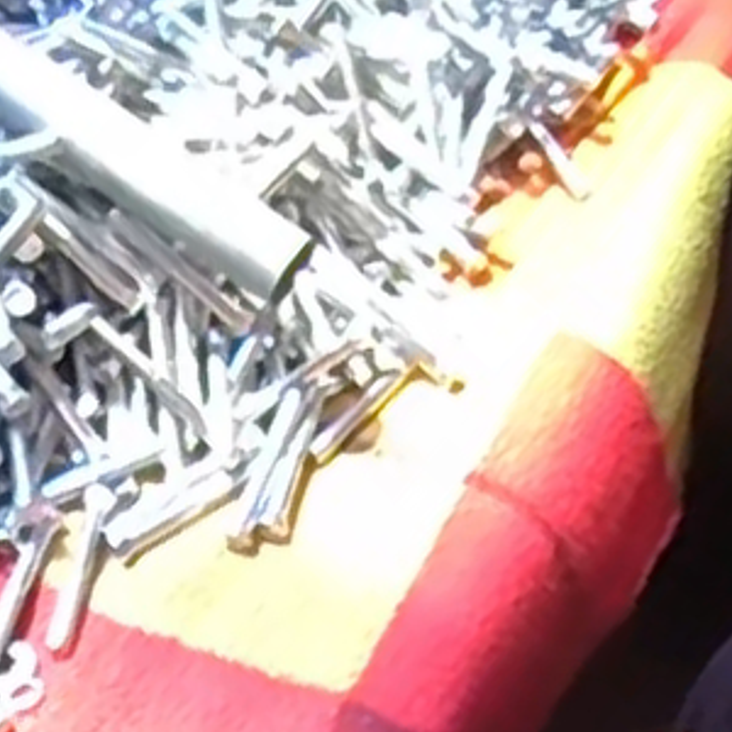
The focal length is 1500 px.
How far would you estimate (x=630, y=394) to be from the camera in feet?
1.753

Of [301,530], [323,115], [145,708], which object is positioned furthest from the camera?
[323,115]

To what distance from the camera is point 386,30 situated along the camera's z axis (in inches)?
23.73

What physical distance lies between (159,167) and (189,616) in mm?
140

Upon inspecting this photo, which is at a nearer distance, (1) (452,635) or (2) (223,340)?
(1) (452,635)

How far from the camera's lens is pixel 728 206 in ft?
2.054

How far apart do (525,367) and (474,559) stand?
0.096m

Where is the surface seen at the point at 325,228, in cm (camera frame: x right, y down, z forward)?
(-1.5, -5.0, 55.1)

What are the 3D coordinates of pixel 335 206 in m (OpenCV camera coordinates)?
(-0.011, -0.057, 0.551)

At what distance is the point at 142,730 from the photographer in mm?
400

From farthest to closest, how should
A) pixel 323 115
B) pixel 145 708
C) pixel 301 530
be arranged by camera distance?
pixel 323 115 > pixel 301 530 > pixel 145 708

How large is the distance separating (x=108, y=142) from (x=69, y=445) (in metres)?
0.095

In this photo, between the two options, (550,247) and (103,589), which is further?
(550,247)

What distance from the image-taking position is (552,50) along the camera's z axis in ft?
2.073

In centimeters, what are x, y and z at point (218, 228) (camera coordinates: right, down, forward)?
(-4.5, -4.2, 46.2)

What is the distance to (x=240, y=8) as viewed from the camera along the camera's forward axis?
57.2cm

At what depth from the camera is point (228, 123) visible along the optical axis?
53.7 centimetres

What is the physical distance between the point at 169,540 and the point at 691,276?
0.808ft

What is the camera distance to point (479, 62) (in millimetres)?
605

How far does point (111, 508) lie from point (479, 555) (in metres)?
0.114

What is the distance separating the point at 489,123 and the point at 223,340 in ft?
0.535

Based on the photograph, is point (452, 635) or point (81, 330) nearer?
point (452, 635)

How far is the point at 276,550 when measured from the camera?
452 millimetres
